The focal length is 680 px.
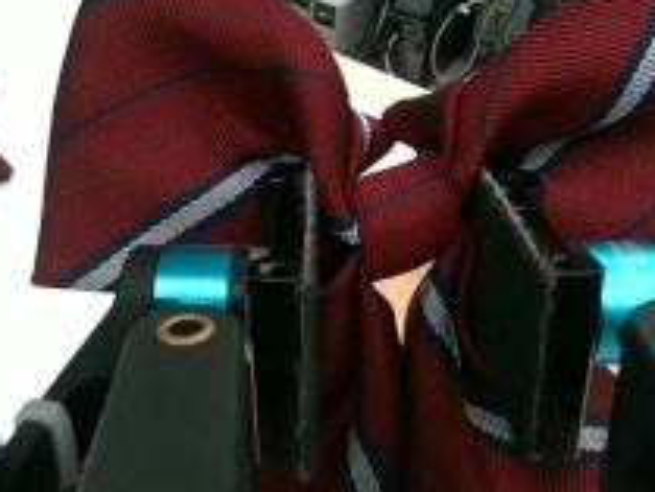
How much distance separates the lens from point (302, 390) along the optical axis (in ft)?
0.252

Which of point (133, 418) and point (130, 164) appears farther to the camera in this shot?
point (130, 164)

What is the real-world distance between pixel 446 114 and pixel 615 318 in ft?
0.111

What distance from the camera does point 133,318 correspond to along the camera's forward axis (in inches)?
2.97

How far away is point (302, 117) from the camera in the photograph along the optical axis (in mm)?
91

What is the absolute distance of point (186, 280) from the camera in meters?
0.077

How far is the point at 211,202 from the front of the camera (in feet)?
0.323

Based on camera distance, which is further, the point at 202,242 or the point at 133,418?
the point at 202,242

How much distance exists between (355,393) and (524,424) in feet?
0.080

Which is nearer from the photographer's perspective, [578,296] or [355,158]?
[578,296]

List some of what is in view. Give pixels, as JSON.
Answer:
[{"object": "striped bow tie", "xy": [628, 86]}]

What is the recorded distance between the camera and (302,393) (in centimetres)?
7.7

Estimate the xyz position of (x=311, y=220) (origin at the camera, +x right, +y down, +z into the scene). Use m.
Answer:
(-0.002, -0.003, 0.087)

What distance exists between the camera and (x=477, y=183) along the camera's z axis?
0.296 feet

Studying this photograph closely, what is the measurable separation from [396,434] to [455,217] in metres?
0.031

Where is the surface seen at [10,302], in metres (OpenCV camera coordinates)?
(-0.147, 0.026, 0.318)

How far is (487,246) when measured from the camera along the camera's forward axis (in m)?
0.088
